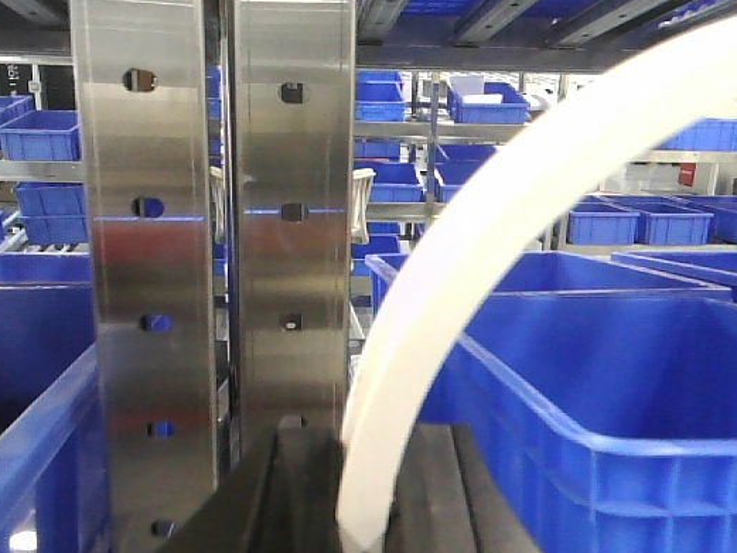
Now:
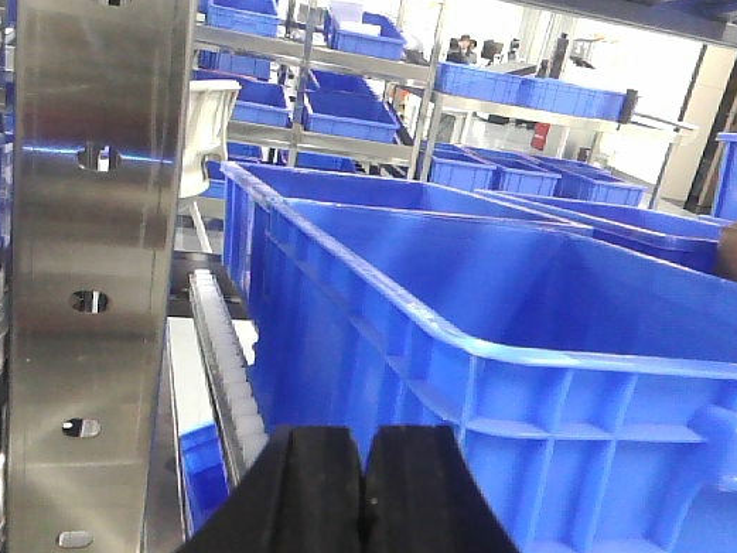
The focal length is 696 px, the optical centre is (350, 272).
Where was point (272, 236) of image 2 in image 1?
hidden
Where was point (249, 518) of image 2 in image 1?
on the gripper
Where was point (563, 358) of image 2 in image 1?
[671, 447]
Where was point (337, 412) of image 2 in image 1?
hidden
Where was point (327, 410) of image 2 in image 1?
hidden
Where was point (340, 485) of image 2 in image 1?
on the gripper
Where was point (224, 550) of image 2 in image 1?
on the gripper
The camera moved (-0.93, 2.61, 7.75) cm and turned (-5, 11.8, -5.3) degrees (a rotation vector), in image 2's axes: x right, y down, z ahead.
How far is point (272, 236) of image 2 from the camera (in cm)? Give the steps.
Match in image 1: hidden, so can't triangulate
Depth by eye ≈ 54.5 cm
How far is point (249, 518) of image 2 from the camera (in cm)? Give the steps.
Match in image 1: it moves with the camera, so can't triangulate
Depth by eye ≈ 8.6 cm
